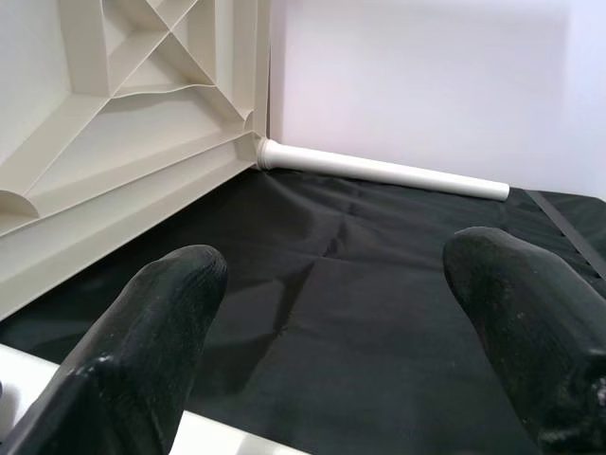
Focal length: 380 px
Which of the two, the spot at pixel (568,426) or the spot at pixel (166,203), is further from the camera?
the spot at pixel (166,203)
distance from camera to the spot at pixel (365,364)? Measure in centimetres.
26.2 cm
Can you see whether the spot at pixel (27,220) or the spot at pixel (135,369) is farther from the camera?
the spot at pixel (27,220)
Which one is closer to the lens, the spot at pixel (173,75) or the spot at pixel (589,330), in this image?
the spot at pixel (589,330)
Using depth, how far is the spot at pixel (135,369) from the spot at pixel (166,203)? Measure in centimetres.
32.5 cm
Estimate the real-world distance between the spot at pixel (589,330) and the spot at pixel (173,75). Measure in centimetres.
34.9 cm
